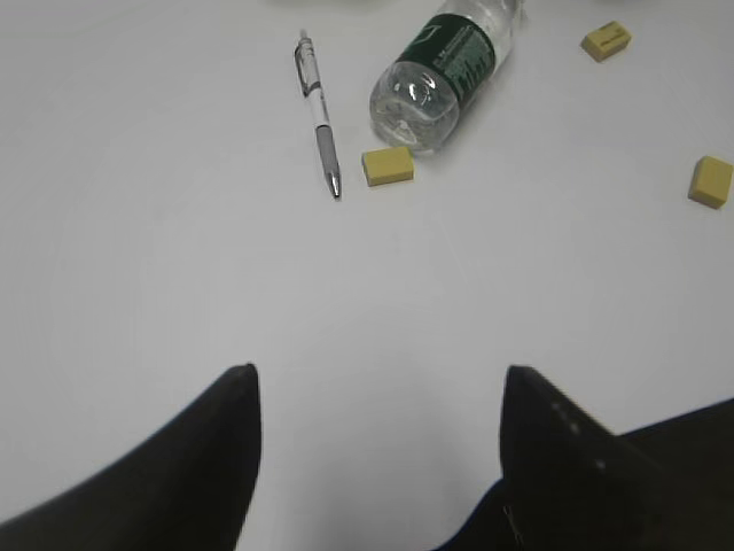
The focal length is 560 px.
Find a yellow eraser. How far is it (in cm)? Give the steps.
Pixel: (385, 165)
Opposite edges: (365, 170), (412, 161)
Span in pixels = √((412 - 365)² + (170 - 161)²) = 48 px
True span ≈ 3.3 cm
Distance = focal length × true span / span in pixels = 560 × 3.3 / 48 = 38.5 cm
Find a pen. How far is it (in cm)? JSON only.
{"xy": [306, 68], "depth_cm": 41.3}
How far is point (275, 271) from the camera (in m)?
0.35
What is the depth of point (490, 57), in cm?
38.3
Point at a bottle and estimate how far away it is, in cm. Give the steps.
Pixel: (424, 91)
Opposite edges: (414, 41), (478, 88)
Span in pixels = √((478 - 414)² + (88 - 41)²) = 79 px
True span ≈ 5.2 cm
Distance = focal length × true span / span in pixels = 560 × 5.2 / 79 = 36.9 cm
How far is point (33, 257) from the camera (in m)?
0.34
